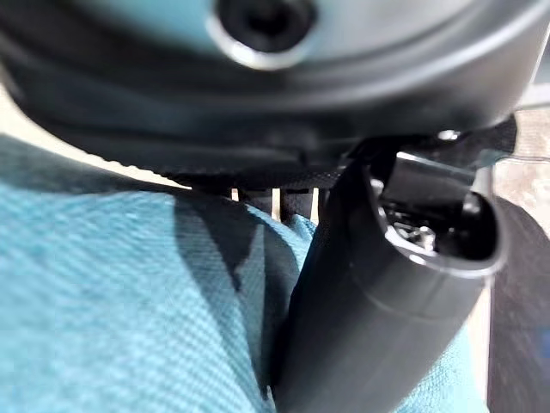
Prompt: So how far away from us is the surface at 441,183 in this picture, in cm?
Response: ~6.2 cm

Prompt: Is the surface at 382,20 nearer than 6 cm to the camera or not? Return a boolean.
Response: True

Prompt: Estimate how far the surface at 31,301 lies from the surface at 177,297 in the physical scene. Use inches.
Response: ~1.0 in

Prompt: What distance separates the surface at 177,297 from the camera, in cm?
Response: ~6.1 cm

